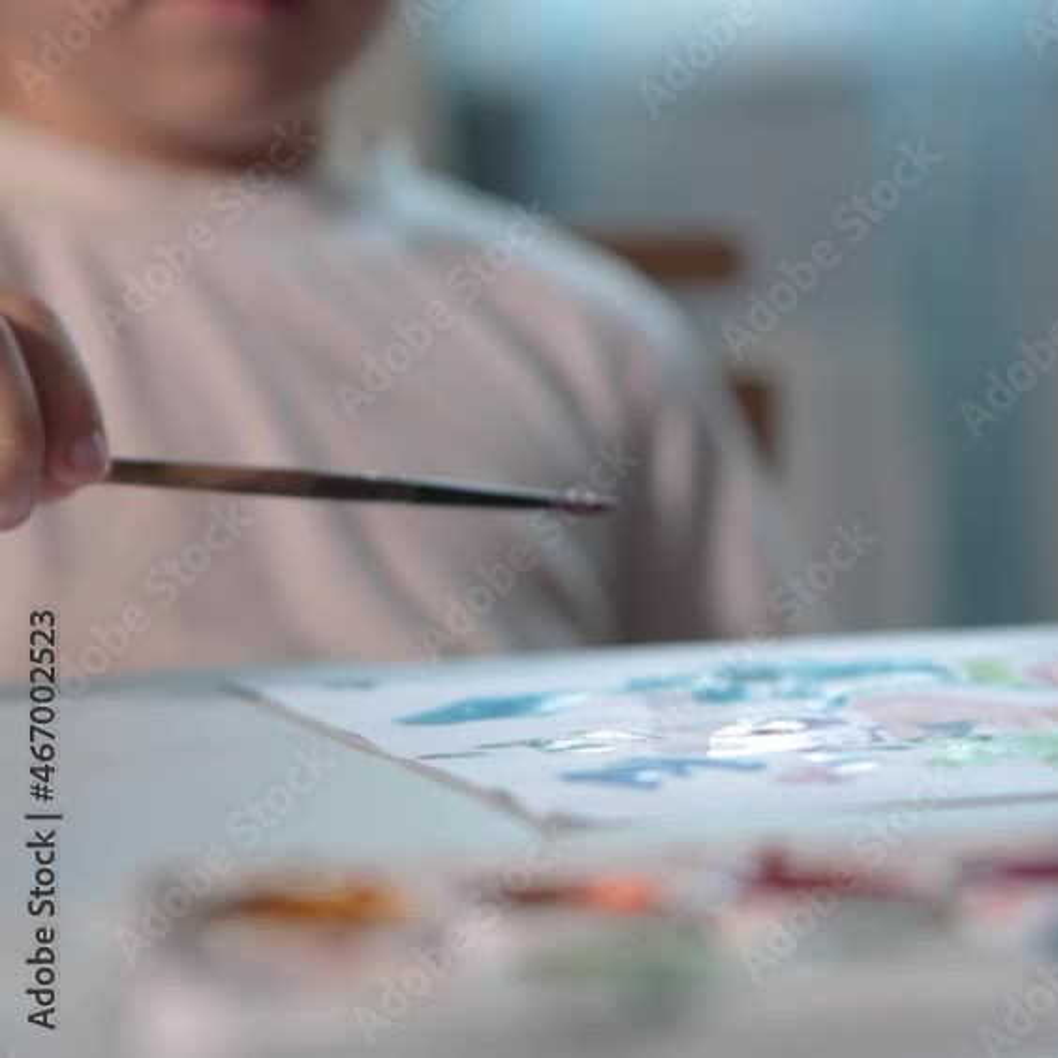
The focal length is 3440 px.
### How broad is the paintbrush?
0.6 centimetres.

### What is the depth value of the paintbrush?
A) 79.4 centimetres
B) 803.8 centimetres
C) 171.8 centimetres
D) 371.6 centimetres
A

